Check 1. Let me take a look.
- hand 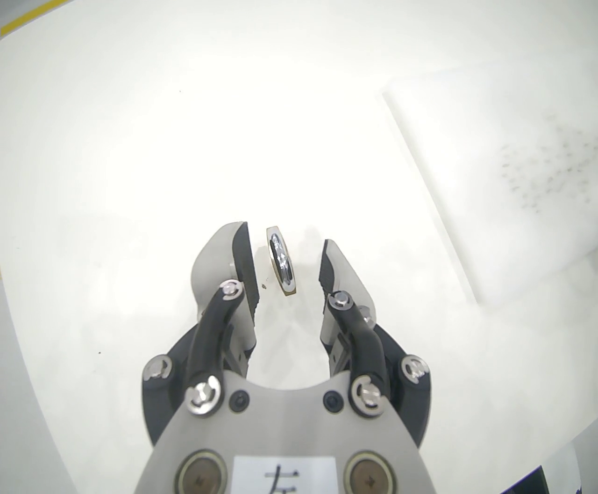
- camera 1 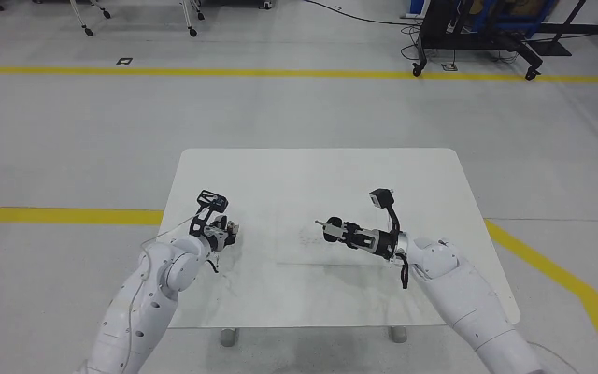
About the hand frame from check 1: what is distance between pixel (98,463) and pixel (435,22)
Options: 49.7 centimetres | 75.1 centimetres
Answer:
49.7 centimetres
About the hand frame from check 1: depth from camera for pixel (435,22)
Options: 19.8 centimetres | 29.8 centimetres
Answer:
19.8 centimetres
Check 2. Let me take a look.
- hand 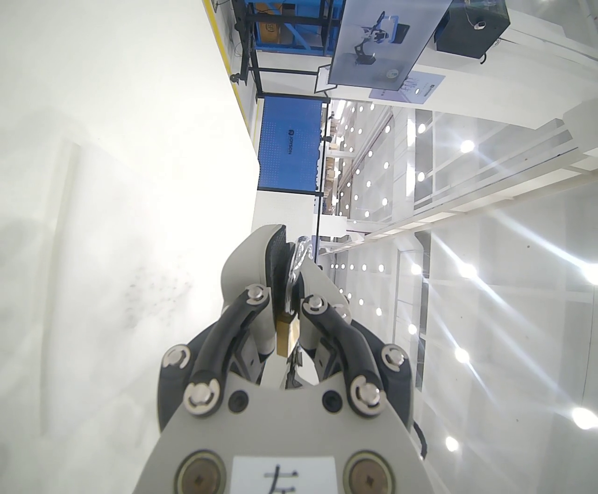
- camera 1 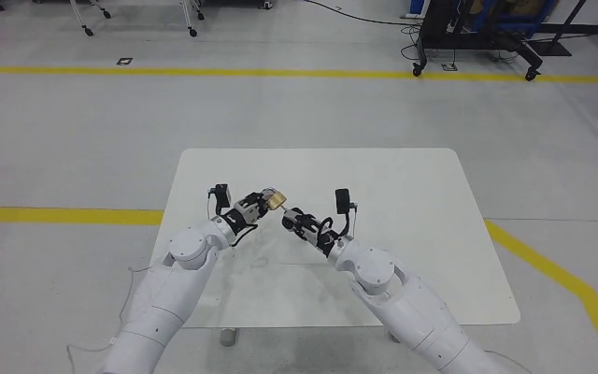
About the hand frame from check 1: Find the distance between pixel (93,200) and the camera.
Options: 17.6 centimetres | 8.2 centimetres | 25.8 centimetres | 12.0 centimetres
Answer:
17.6 centimetres
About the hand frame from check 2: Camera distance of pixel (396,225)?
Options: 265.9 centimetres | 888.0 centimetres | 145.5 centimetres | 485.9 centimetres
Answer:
485.9 centimetres
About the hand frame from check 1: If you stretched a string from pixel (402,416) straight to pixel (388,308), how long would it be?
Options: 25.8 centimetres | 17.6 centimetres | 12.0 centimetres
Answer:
12.0 centimetres
